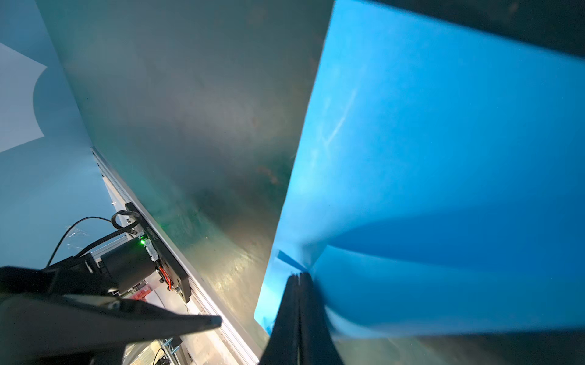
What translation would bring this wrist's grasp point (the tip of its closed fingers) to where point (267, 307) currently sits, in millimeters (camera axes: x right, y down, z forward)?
(-18, 40, 49)

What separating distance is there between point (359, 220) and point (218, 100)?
8.6cm

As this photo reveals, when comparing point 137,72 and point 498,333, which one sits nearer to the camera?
point 498,333

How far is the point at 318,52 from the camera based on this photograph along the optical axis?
6.4 centimetres

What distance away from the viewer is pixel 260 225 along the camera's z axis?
4.77 inches

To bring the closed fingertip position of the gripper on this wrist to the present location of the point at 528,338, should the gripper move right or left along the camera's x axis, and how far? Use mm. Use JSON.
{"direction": "right", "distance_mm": 64}

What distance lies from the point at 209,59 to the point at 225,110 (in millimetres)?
23

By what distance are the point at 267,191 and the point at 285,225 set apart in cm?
1.9

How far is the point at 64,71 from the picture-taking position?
1.188 feet

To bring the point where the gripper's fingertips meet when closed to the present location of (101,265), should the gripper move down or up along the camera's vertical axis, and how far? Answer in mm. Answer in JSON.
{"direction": "down", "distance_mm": 79}

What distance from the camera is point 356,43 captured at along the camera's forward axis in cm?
5.5

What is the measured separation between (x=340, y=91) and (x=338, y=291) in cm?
7.5

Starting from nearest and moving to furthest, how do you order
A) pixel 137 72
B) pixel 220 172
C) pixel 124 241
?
pixel 220 172 < pixel 137 72 < pixel 124 241

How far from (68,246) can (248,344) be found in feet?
1.937

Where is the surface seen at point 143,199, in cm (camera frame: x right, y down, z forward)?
(-21.9, 4.0, 29.9)

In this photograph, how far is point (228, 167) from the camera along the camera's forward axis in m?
0.120

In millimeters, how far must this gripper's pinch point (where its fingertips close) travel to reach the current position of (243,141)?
69

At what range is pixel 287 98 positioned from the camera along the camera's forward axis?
77 mm

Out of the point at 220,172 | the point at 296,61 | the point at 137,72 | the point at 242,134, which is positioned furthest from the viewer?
the point at 137,72

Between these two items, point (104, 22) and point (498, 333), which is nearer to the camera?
point (498, 333)

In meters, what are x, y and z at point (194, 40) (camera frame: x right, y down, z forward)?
(-0.048, -0.059, 0.099)

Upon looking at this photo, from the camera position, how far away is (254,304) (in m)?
0.170

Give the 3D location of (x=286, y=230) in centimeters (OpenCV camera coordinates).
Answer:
(-0.4, 2.8, 10.0)

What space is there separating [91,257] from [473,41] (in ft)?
1.417

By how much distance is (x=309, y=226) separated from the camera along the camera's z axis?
0.292ft

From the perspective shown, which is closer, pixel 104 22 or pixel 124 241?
pixel 104 22

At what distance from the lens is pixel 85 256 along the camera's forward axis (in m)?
0.285
